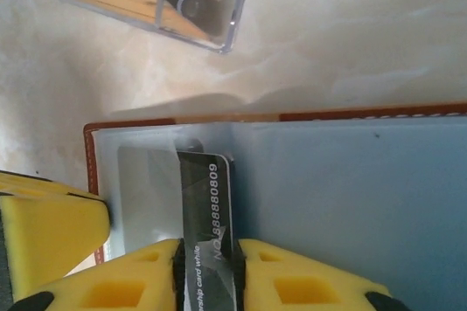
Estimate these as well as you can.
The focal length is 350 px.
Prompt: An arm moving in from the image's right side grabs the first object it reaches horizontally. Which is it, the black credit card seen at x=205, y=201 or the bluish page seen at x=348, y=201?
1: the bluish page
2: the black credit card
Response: 1: the bluish page

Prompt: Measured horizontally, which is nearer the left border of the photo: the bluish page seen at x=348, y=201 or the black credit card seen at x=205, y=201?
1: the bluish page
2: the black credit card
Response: 2: the black credit card

